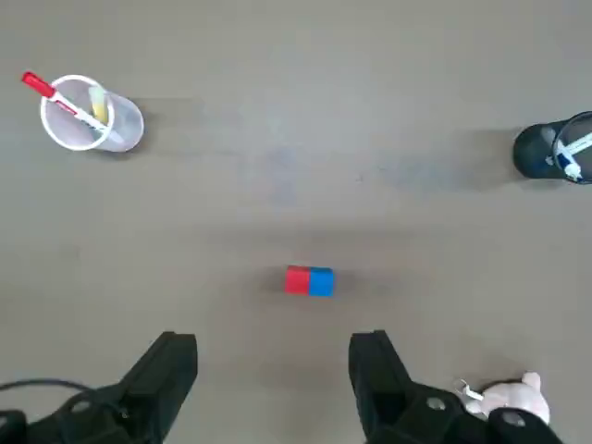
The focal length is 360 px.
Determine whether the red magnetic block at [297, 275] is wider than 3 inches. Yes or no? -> no
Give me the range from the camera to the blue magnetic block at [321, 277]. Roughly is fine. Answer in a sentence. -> Measured from the camera, the blue magnetic block at [321, 277] is 21 inches away.
